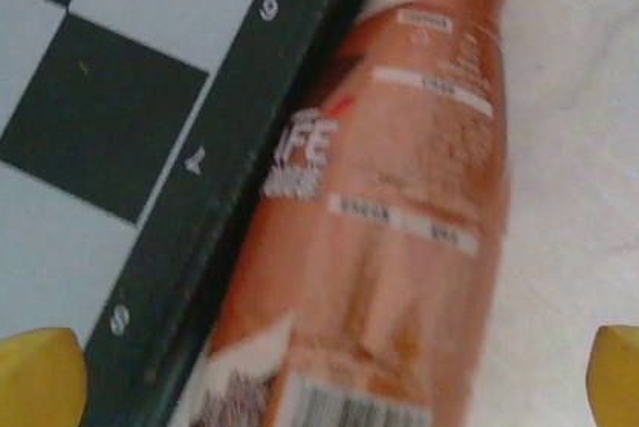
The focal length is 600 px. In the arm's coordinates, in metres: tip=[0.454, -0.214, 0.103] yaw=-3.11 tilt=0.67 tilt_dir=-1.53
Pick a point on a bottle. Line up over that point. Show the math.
Bottle: pixel (347, 337)
Where the gripper would land: (336, 345)
Error right in the picture ≈ 0.002 m
Error up in the picture ≈ 0.001 m
Picture right, in the arm's axes = (cos(yaw), sin(yaw)) = (cos(-3.11), sin(-3.11)) = (-1.000, -0.032)
Picture up, in the arm's axes = (-sin(yaw), cos(yaw)) = (0.032, -1.000)
Move = error right × picture right + error up × picture up = 0.002 × (-1.000, -0.032) + 0.001 × (0.032, -1.000) = (-0.002, -0.001) m
New position = tip + move = (0.454, -0.214) + (-0.002, -0.001) = (0.452, -0.215) m
Distance to move = √((-0.002)² + (-0.001)²) = 0.002 m
Already lined up (within 0.02 m)? 0.002 < 0.02, so yes
